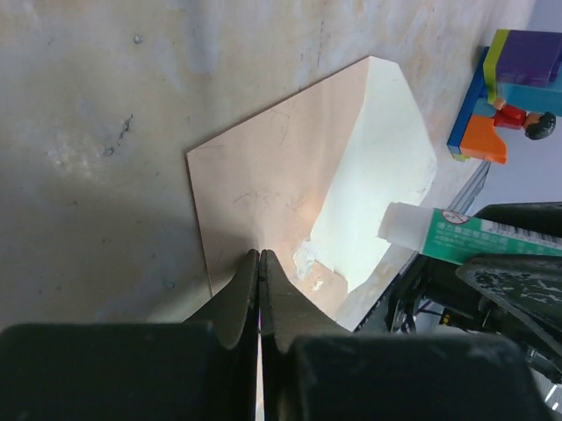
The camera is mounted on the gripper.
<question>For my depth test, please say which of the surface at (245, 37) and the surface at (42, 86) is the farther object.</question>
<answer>the surface at (245, 37)</answer>
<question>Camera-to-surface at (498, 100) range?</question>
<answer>approximately 13.6 inches</answer>
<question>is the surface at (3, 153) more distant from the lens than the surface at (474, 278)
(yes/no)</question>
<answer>no</answer>
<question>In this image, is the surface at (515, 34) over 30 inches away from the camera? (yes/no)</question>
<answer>no</answer>
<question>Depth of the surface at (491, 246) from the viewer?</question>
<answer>approximately 5.5 inches</answer>
